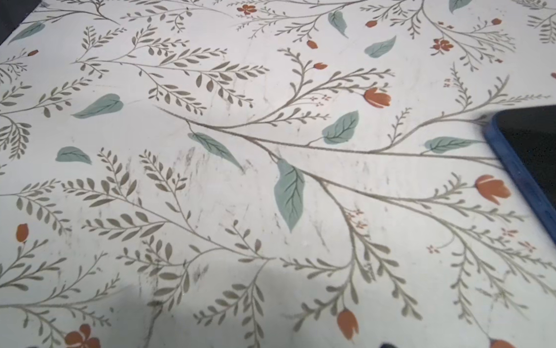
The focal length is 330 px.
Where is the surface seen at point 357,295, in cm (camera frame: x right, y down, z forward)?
(3.1, 4.7, 14.8)

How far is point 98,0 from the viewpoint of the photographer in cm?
26.8

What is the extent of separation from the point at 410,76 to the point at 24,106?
0.25 meters

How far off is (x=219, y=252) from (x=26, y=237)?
3.72 inches

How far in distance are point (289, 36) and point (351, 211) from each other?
142 mm

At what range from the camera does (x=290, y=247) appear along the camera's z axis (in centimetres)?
15.6

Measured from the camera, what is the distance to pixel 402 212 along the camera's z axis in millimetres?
175

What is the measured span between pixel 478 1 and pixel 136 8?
272 mm

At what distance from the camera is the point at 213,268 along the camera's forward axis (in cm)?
14.5

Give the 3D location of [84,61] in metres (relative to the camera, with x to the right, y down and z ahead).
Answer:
(-0.141, -0.077, 0.219)

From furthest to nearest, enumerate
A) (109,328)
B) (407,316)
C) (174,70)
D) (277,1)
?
(277,1)
(174,70)
(407,316)
(109,328)

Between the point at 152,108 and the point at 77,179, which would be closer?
the point at 77,179

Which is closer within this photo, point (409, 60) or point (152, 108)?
point (152, 108)

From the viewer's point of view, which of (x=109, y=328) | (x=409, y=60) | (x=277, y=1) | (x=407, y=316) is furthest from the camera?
(x=277, y=1)

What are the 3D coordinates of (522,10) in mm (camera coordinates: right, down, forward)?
(176, -114, 293)

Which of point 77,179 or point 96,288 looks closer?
point 96,288

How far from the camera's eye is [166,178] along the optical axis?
169 millimetres

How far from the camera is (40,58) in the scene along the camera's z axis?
0.22 metres

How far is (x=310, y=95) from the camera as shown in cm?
21.8

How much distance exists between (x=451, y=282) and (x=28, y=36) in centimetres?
31.5

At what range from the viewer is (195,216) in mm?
159

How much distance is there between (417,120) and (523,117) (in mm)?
48

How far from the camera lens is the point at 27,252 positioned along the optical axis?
13.5 centimetres
